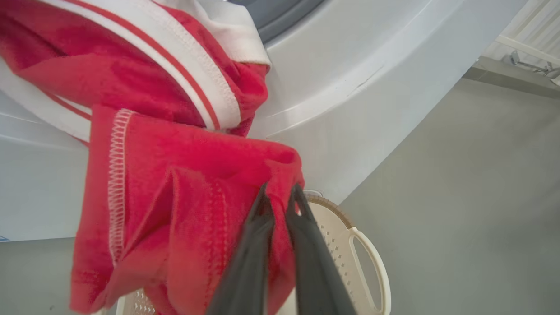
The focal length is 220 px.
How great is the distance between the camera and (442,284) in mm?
463

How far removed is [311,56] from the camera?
0.587ft

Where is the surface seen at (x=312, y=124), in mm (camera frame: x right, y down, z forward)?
(33, -34, 227)

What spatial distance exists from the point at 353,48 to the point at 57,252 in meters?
0.47

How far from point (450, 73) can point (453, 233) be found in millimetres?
564

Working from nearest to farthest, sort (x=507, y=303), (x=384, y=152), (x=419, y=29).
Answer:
(x=419, y=29) < (x=384, y=152) < (x=507, y=303)

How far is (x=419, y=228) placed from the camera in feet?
1.76

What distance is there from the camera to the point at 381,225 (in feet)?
1.66

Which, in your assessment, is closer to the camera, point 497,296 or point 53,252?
point 53,252

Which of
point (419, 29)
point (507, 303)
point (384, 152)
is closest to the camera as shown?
point (419, 29)

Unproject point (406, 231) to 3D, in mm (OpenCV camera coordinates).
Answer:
(310, 181, 518)

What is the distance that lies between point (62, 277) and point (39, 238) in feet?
0.24

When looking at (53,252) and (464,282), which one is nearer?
(53,252)

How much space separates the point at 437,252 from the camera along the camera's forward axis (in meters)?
0.51

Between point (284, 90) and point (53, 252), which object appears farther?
point (53, 252)

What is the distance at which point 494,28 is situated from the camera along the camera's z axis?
155 millimetres

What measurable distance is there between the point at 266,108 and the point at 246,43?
68 mm

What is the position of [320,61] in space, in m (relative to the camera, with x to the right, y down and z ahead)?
(0.034, -0.080, 0.183)

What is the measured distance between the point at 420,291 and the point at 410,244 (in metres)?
0.10

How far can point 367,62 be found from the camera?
18.3 cm

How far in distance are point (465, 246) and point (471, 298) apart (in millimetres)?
130

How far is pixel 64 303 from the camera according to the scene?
10.78 inches

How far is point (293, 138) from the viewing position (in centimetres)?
23.3
